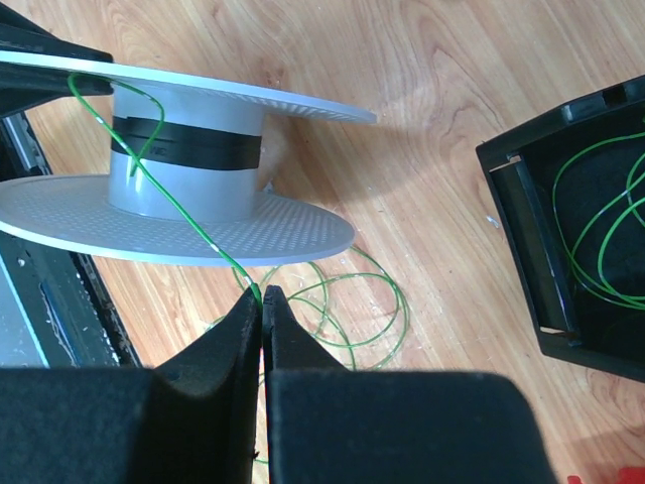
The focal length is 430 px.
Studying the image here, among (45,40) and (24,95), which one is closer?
(45,40)

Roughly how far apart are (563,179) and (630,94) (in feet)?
0.28

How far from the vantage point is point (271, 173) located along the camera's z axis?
33.3 cm

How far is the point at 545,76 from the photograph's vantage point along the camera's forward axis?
9.96 inches

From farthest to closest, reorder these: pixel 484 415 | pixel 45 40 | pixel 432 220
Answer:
pixel 432 220 → pixel 45 40 → pixel 484 415

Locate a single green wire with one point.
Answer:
(174, 202)

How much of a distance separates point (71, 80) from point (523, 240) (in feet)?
0.74

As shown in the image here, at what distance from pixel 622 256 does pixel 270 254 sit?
0.647 feet

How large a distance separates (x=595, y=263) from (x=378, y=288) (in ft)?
0.42

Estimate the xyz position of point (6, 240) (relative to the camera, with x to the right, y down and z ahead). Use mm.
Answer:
(-383, -2, 490)

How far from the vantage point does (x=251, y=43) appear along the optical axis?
323 millimetres

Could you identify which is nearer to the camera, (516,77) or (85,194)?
(85,194)

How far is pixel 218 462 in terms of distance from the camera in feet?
0.20

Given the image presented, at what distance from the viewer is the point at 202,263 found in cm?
15.9

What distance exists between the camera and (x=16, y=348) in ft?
1.70

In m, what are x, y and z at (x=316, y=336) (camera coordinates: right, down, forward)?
(-0.005, 0.073, 0.339)

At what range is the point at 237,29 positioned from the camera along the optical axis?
12.81 inches

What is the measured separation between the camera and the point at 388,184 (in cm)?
29.8
